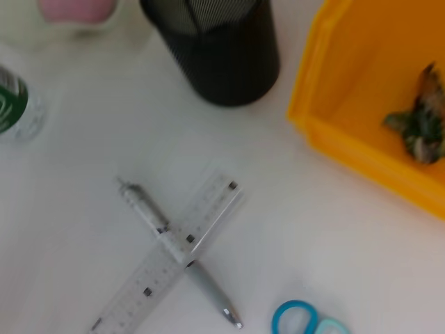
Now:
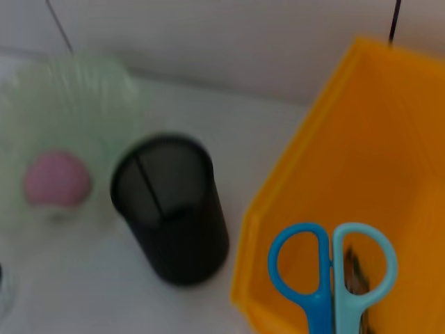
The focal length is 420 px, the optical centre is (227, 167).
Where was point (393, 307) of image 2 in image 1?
out of view
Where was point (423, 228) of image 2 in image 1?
out of view
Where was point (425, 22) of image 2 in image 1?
out of view
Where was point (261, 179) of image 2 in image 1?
out of view
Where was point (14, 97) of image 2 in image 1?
out of view
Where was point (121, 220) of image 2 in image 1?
[155, 35]
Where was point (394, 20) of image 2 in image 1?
out of view
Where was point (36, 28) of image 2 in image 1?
out of view
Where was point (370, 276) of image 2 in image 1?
out of view
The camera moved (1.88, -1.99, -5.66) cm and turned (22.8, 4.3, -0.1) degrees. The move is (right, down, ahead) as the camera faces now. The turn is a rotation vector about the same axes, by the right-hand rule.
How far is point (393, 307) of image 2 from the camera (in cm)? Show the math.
In image 1: out of view, so can't triangulate
Estimated depth ≈ 35.7 cm
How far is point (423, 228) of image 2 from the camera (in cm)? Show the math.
In image 1: out of view, so can't triangulate
Estimated depth ≈ 39.5 cm
